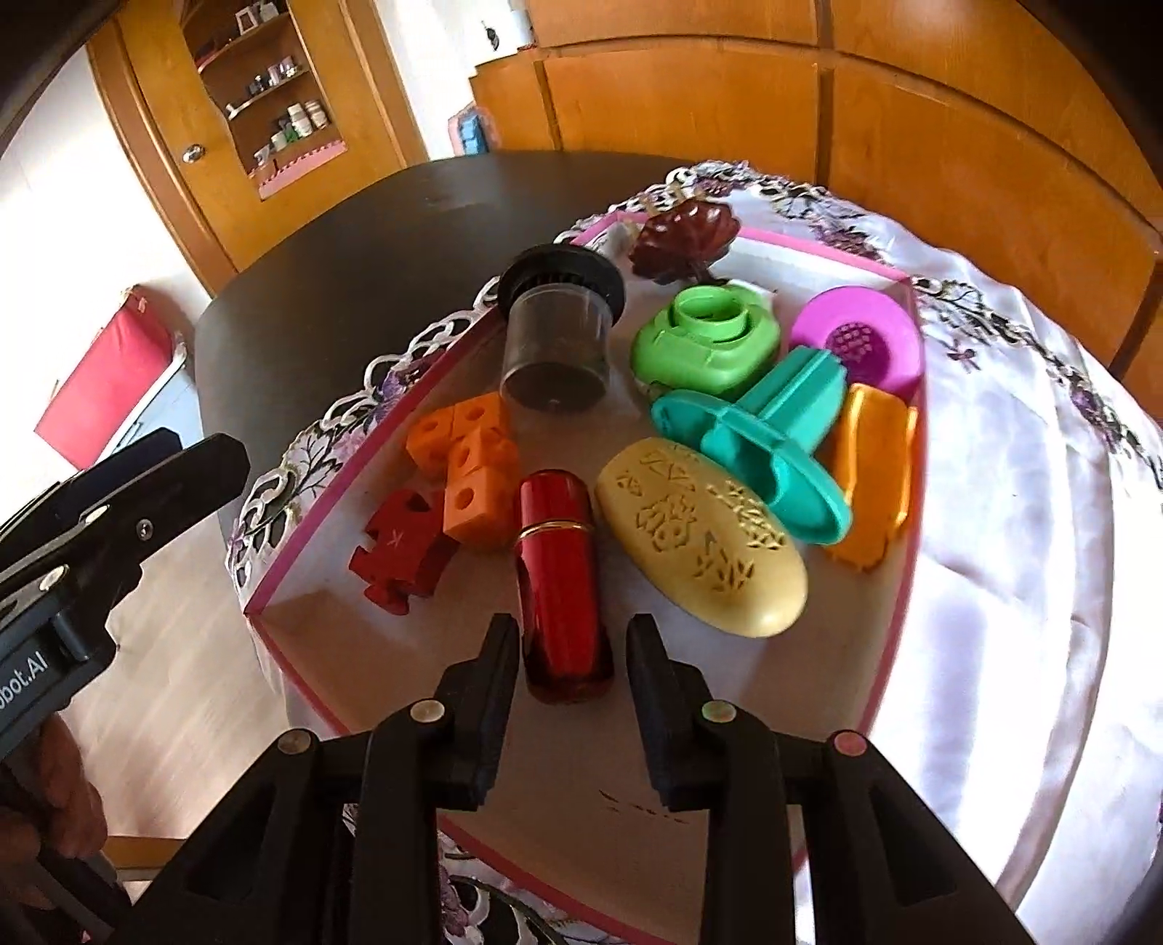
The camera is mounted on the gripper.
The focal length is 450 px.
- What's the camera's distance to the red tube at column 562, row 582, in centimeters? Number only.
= 12.3
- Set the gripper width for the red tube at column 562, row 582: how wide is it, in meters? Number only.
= 0.022
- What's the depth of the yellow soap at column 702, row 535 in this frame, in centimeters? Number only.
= 11.8
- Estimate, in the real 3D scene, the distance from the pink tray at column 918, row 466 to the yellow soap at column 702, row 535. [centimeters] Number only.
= 8.1
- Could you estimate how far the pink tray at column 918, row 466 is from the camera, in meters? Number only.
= 0.114
